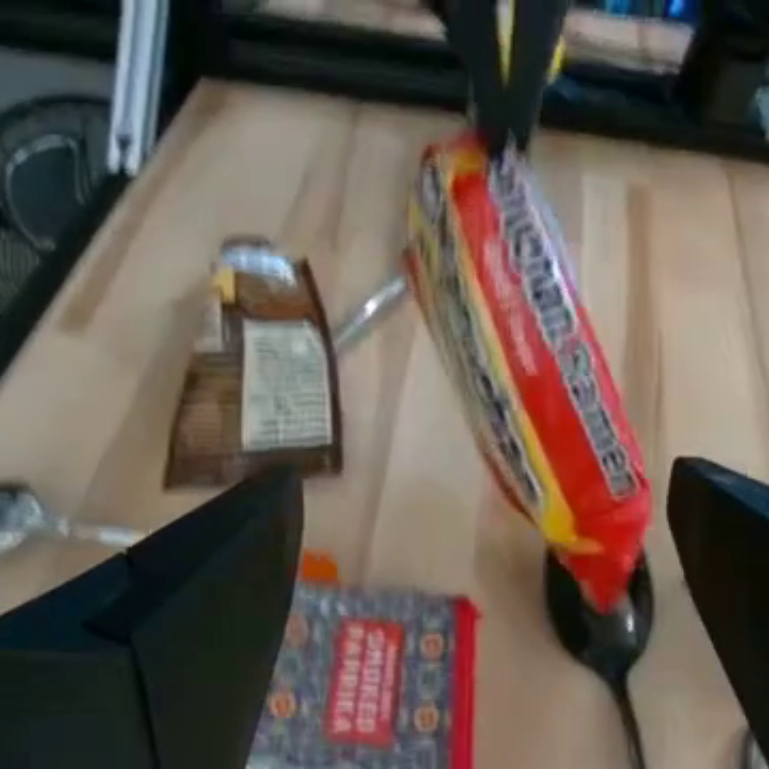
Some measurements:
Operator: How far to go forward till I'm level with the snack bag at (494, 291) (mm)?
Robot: About 66 millimeters along the axis.
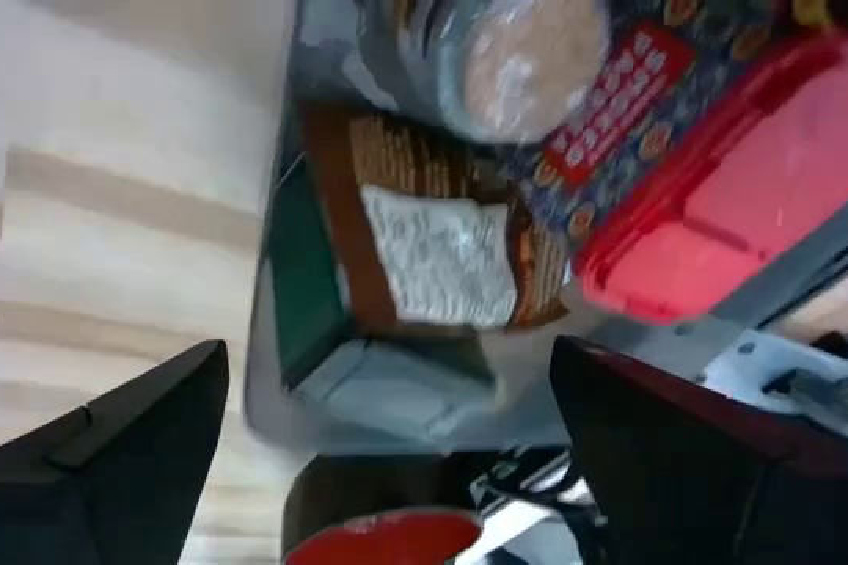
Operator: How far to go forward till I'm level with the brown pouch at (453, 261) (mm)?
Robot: About 49 millimeters along the axis.
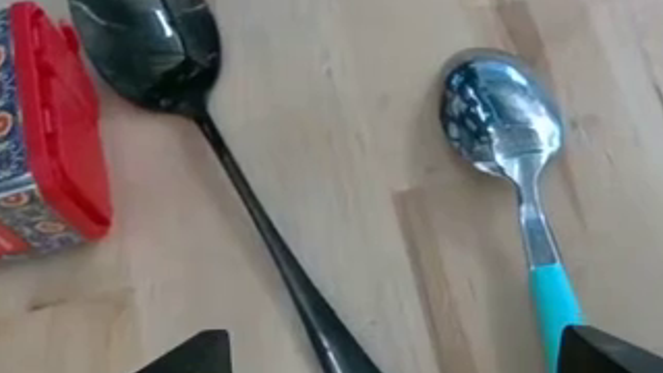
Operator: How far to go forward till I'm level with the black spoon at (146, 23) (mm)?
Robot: About 134 millimeters along the axis.
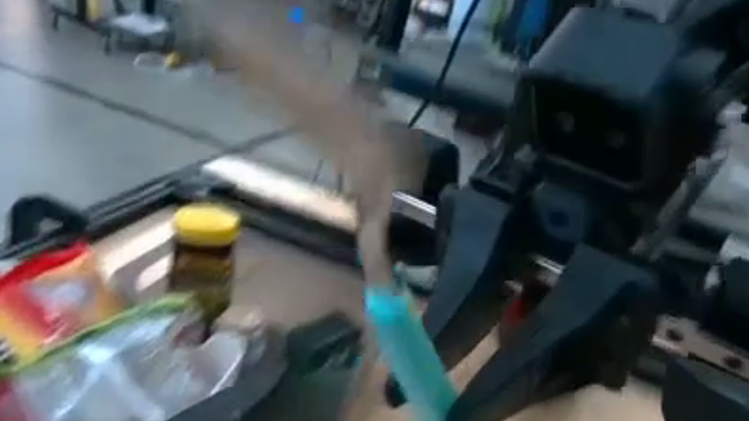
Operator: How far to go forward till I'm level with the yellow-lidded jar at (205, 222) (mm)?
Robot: About 361 millimeters along the axis.
